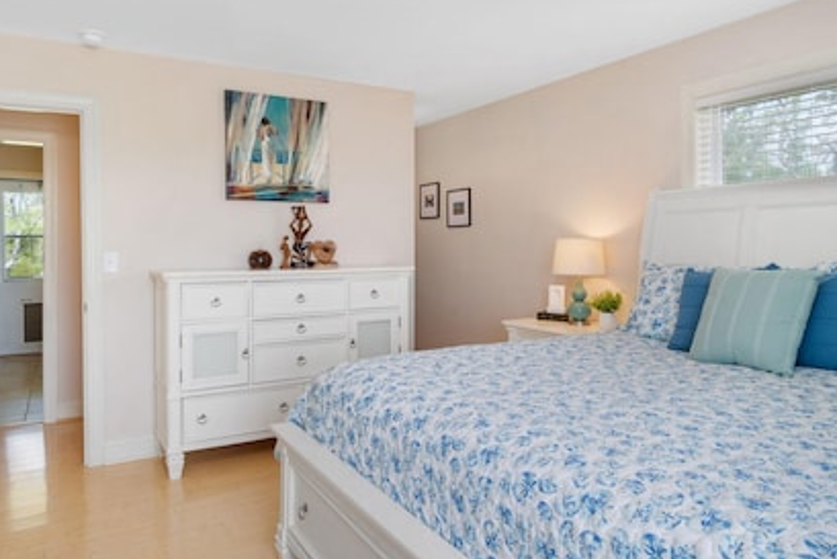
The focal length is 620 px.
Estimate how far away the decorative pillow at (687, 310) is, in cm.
264.6
